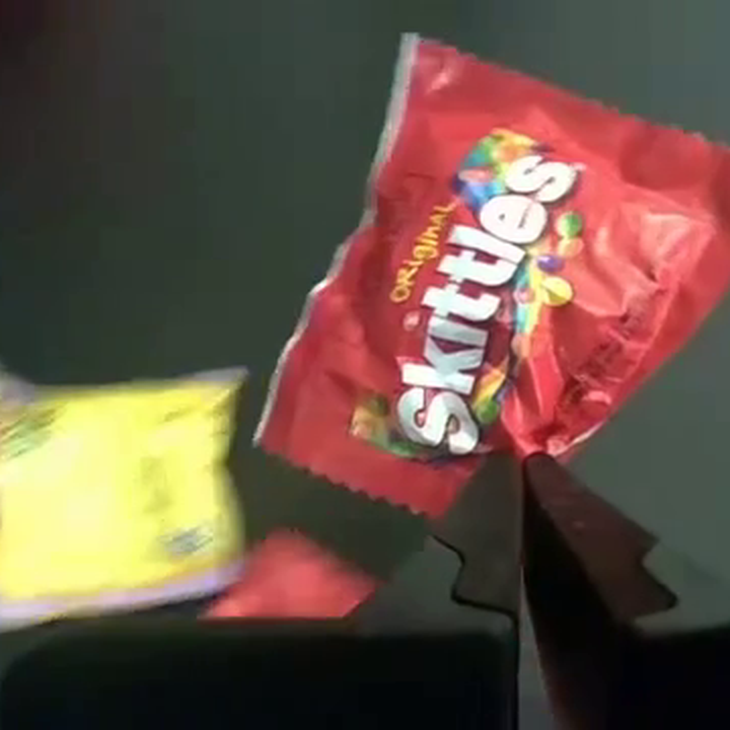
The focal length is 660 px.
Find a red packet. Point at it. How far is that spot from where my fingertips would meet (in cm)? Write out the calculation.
Where the fingertips would meet: pixel (526, 480), depth ≈ 10.9 cm
Red packet: pixel (544, 254), depth ≈ 11.0 cm
Forward = object depth - fingertip depth = 11.0 - 10.9 = 0.1 cm
Right of the fingertips ≈ 0.3 cm
Down from the fingertips ≈ -3.8 cm
Straight-line distance = √(forward² + right² + down²) = √(0.1² + 0.3² + (-3.8)²) = 3.8 cm
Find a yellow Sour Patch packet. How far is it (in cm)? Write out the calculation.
Pixel: (94, 497)
Edges: (88, 613), (96, 388)
Size in the image = √((96 - 88)² + (613 - 388)²) = 225 px
Actual size ≈ 6.4 cm
Distance from the camera = focal length × actual size / size in the image = 660 × 6.4 / 225 = 18.8 cm
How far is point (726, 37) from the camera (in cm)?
29.9
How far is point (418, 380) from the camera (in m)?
0.113
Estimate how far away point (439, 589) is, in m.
0.063
